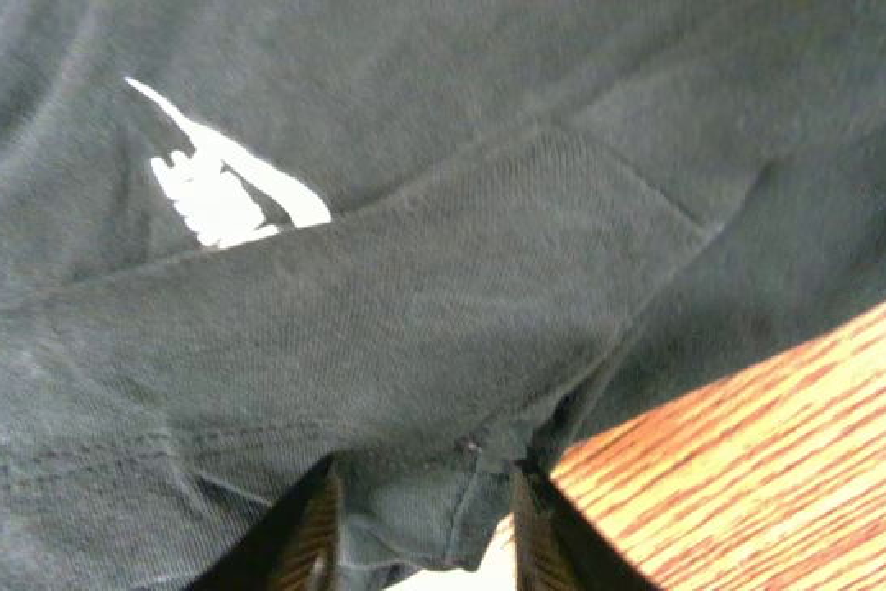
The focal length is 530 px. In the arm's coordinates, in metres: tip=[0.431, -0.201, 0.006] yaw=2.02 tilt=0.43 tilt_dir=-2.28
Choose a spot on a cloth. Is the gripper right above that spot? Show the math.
Cloth: pixel (566, 199)
Going straight down, the gripper lands at: (433, 467)
Error right in the picture ≈ 0.023 m
Error up in the picture ≈ 0.051 m
Picture right, in the arm's axes = (cos(yaw), sin(yaw)) = (cos(2.02), sin(2.02)) = (-0.434, 0.901)
Picture up, in the arm's axes = (-sin(yaw), cos(yaw)) = (-0.901, -0.434)
Move = error right × picture right + error up × picture up = 0.023 × (-0.434, 0.901) + 0.051 × (-0.901, -0.434) = (-0.056, -0.001) m
Goal = tip + move = (0.431, -0.201) + (-0.056, -0.001) = (0.375, -0.202) m
Length of the move = √((-0.056)² + (-0.001)²) = 0.056 m
Lined up (within 0.02 m)? 0.056 ≥ 0.02, so no
